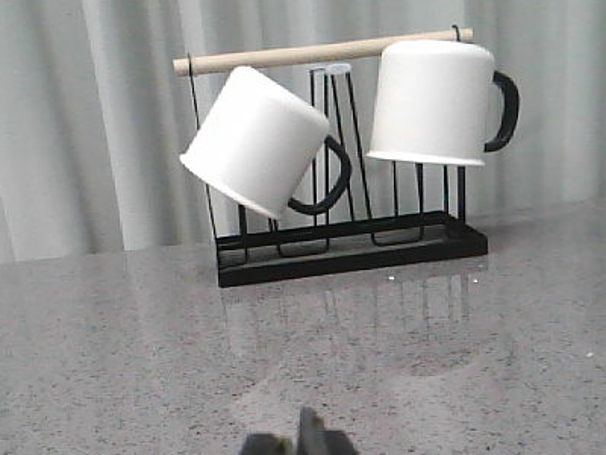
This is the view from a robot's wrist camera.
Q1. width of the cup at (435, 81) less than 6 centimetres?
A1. No

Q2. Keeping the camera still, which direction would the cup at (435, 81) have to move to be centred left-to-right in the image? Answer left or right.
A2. Left

